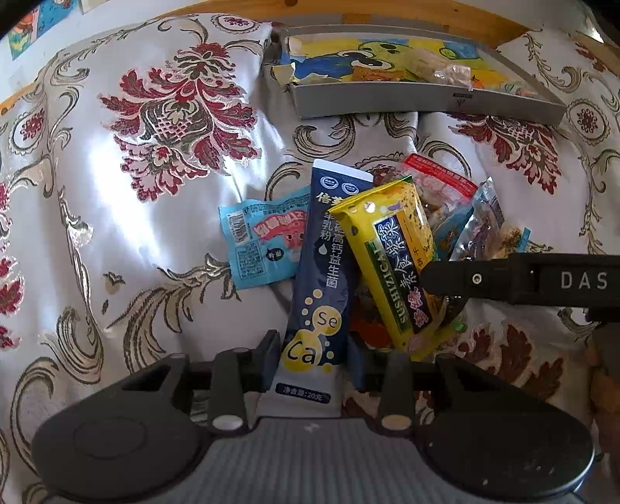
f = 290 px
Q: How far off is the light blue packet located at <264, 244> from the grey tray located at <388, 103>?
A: Approximately 18.3 centimeters.
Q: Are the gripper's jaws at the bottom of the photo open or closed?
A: Open
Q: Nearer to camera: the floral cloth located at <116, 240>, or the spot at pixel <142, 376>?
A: The spot at pixel <142, 376>.
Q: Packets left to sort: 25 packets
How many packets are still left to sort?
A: 25 packets
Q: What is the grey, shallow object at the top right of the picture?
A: A tray
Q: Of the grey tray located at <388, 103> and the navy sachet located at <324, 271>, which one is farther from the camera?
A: The grey tray.
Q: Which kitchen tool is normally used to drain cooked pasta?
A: A colander
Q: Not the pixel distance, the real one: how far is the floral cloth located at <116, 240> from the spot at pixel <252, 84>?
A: Approximately 20.5 centimeters.
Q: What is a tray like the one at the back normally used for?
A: It is used for holding or carrying small items.
